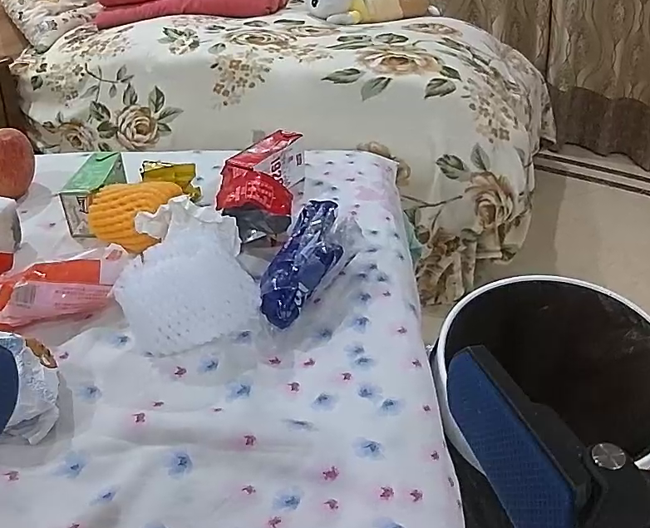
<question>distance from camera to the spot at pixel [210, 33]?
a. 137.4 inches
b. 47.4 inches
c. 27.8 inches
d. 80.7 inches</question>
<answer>b</answer>
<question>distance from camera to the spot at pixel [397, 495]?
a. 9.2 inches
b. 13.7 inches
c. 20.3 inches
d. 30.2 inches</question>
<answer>a</answer>
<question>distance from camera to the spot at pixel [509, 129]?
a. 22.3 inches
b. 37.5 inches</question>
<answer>b</answer>
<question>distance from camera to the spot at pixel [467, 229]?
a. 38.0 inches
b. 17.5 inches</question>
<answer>a</answer>
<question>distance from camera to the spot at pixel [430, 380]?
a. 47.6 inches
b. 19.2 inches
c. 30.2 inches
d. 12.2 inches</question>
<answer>d</answer>
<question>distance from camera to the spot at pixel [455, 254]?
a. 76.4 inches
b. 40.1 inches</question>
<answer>b</answer>
